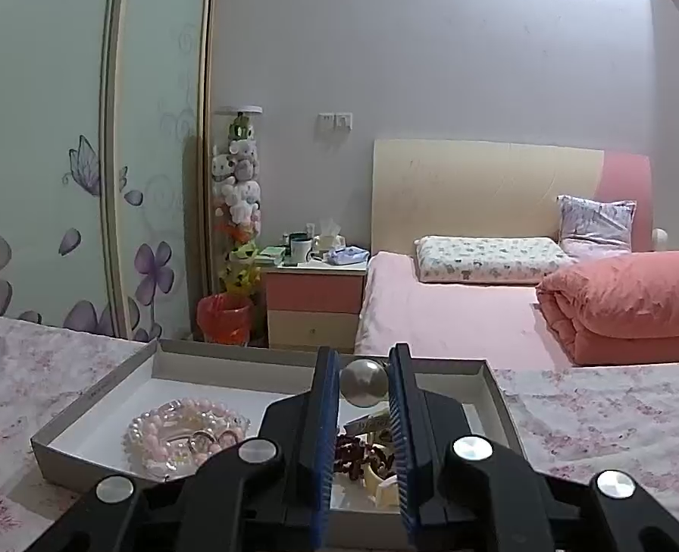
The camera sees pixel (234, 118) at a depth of 2.18 metres.
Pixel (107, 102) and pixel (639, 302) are 1.80 metres apart.
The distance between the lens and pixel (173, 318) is 2.11 metres.
